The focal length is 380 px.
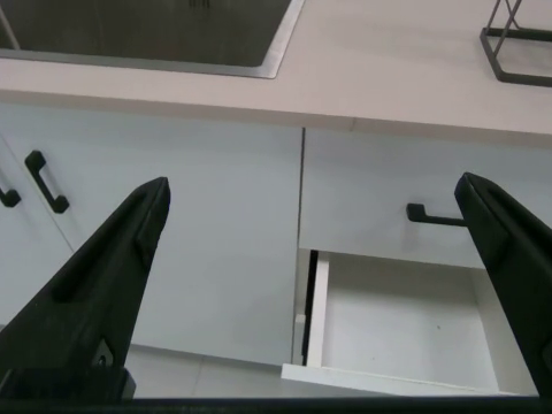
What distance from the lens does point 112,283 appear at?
8.6 centimetres

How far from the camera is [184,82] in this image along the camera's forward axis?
41.4cm

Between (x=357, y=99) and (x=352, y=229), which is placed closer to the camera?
(x=357, y=99)

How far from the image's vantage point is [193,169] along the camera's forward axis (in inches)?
17.89

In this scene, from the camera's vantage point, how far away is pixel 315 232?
1.645ft

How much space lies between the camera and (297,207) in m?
0.474

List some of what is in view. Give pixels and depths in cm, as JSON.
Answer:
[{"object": "drawer", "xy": [405, 322], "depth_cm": 63.0}]

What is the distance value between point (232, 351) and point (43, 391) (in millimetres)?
760

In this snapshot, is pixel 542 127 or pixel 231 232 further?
pixel 231 232

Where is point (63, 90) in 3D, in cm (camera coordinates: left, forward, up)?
(22.4, 40.3, 12.3)

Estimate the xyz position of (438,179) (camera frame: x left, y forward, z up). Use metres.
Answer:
(-0.181, 0.415, 0.030)

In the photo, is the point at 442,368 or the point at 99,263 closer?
the point at 99,263

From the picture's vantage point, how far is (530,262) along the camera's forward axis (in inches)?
3.54

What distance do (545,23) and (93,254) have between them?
2.504 feet

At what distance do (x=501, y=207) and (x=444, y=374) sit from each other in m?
0.570

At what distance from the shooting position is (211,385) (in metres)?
0.883

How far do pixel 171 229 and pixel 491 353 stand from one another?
0.542 metres

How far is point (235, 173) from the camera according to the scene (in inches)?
17.68
